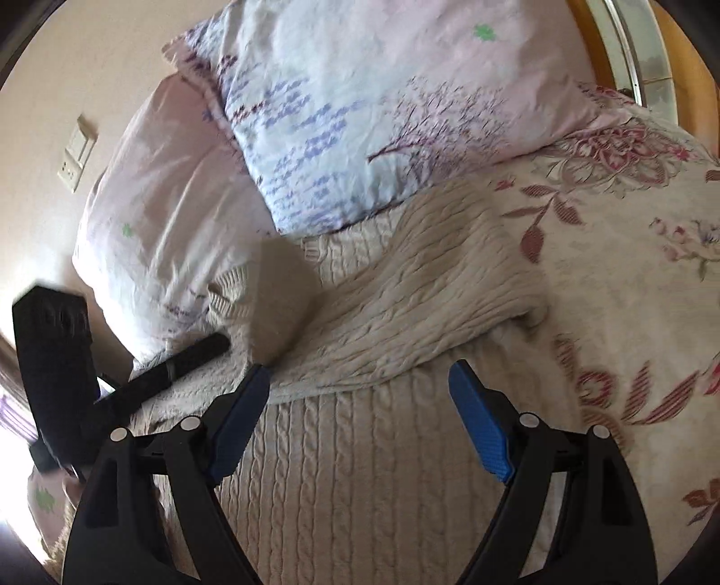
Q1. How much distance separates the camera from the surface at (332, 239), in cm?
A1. Around 30 cm.

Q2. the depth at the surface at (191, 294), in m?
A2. Around 0.37 m.

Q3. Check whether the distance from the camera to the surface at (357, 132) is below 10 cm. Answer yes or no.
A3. No.

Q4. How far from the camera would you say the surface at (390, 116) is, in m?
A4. Around 0.21 m.

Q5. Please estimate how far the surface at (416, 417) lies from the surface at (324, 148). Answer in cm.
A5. Around 24 cm.

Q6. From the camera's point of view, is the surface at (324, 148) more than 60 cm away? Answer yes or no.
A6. No.

